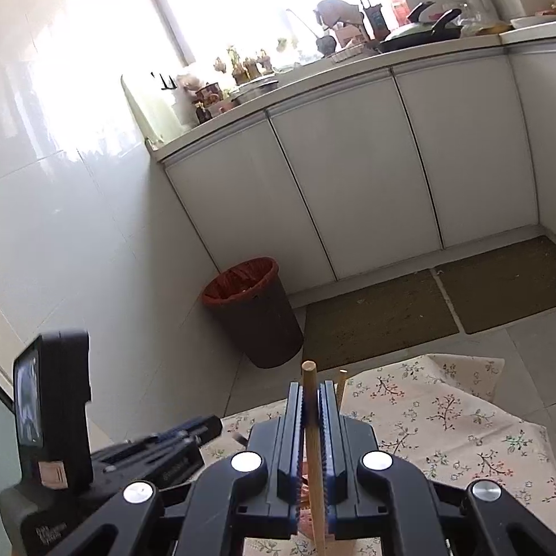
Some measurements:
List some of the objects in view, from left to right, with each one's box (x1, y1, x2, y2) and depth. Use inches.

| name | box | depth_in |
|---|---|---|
| black trash can | [201, 257, 303, 368] | 38.9 |
| brown floor mat | [303, 270, 458, 370] | 44.4 |
| black frying pan | [378, 1, 461, 53] | 33.6 |

